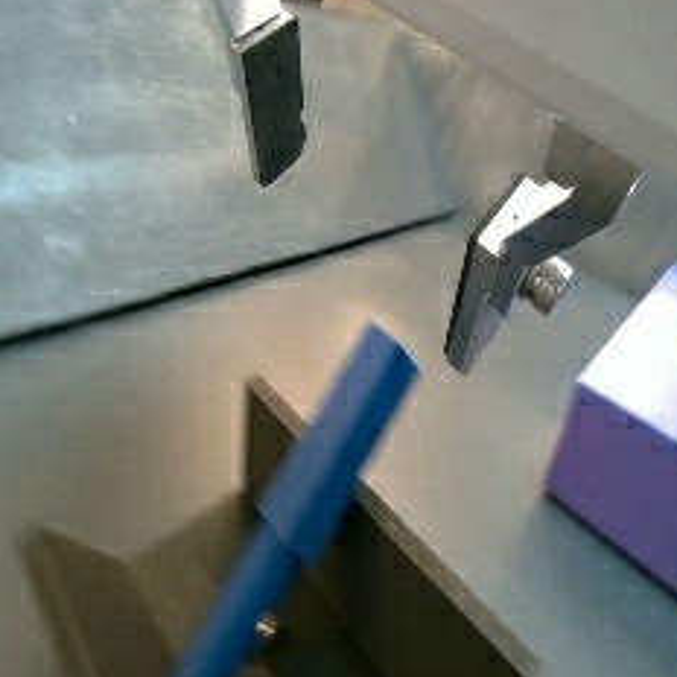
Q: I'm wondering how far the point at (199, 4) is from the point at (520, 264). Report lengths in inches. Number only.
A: 15.2
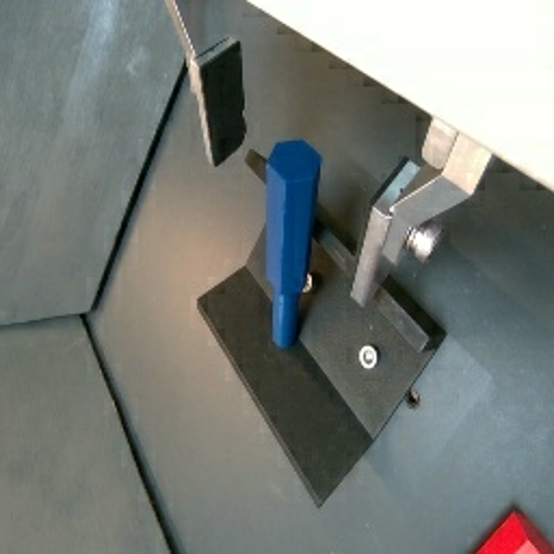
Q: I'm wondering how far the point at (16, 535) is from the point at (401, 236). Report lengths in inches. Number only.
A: 13.5
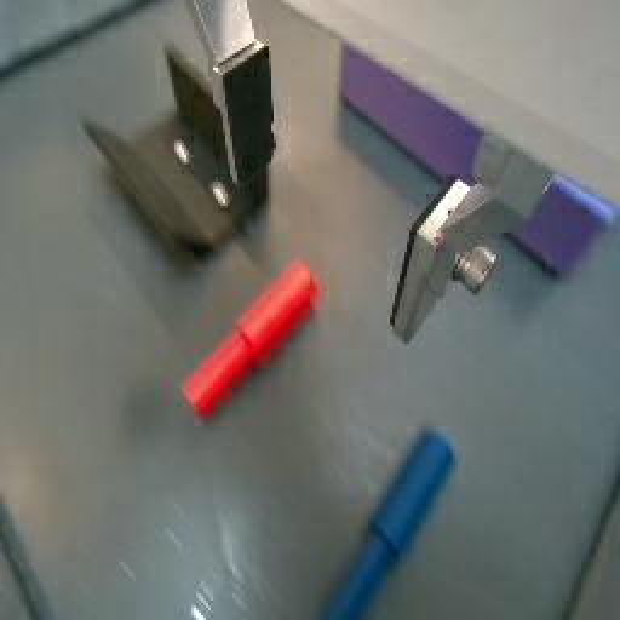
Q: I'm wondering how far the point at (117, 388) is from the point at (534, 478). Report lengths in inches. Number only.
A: 10.3
